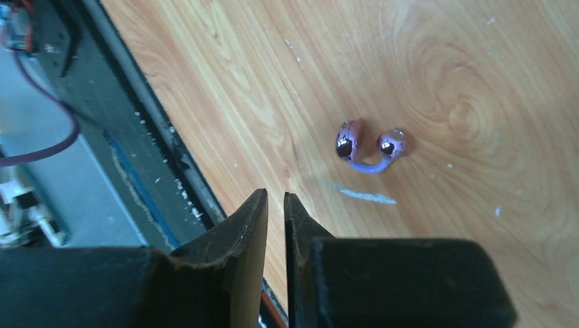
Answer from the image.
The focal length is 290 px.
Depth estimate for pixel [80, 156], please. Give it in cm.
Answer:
34.5 centimeters
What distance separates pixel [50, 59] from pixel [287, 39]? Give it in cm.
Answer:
28.0 centimeters
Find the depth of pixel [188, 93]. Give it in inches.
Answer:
7.8 inches
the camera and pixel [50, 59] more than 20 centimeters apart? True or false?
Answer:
True
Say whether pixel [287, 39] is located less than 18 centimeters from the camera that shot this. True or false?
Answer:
True
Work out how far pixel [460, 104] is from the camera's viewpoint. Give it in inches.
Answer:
4.3 inches
